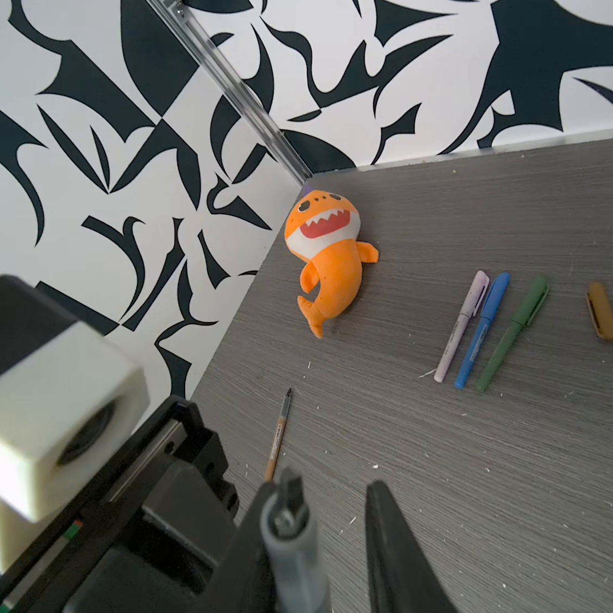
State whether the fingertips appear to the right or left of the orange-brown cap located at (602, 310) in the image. left
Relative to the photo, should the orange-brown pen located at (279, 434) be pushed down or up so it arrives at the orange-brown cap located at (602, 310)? up
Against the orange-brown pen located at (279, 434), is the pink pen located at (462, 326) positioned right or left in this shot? right
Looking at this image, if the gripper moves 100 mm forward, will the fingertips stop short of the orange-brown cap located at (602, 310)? yes
